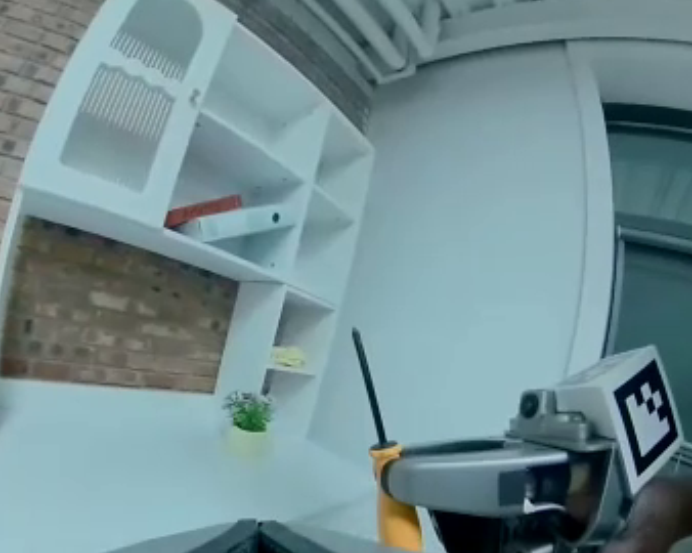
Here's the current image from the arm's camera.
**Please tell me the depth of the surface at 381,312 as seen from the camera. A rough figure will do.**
135 cm.

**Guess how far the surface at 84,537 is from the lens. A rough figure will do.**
21 cm.

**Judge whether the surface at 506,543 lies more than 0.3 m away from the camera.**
No.

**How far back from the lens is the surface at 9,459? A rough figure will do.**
27 cm.

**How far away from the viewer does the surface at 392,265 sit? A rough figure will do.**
141 cm.

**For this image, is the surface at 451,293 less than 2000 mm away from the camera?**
Yes.

